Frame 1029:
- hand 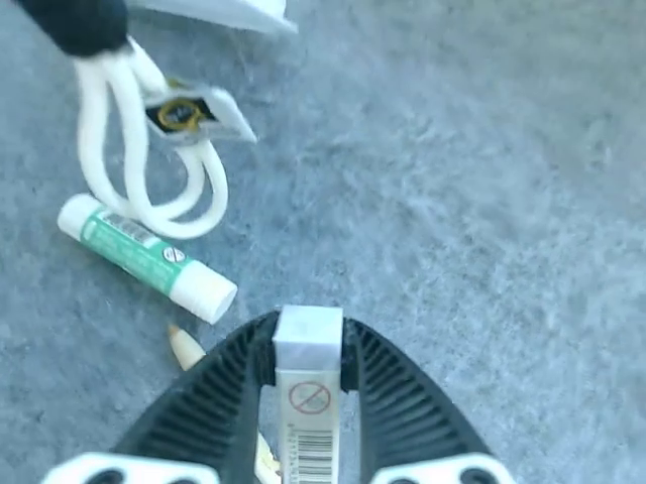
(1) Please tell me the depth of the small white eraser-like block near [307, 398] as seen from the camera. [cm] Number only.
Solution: 12.1
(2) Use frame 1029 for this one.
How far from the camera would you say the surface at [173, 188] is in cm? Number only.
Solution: 21.8
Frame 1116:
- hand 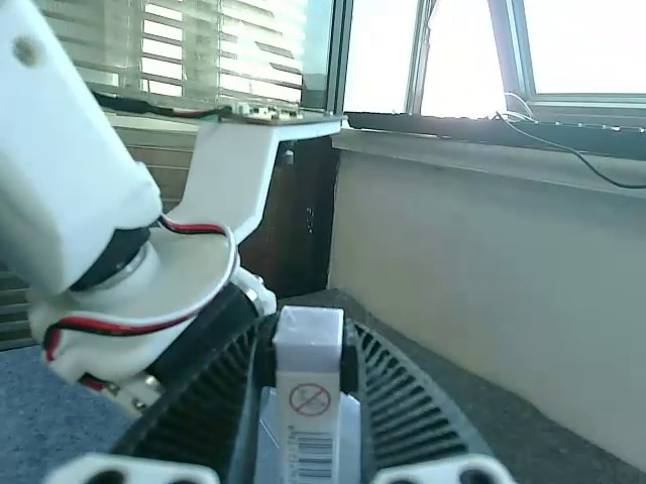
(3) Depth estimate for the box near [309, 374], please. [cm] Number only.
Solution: 11.7
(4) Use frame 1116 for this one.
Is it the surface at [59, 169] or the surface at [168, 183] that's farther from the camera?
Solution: surface at [168, 183]
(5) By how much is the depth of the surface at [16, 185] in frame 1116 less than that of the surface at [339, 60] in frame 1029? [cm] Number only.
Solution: 14.5
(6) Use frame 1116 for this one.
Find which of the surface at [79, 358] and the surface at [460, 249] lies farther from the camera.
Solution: surface at [460, 249]
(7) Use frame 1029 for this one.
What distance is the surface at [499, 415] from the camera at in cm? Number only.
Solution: 20.0
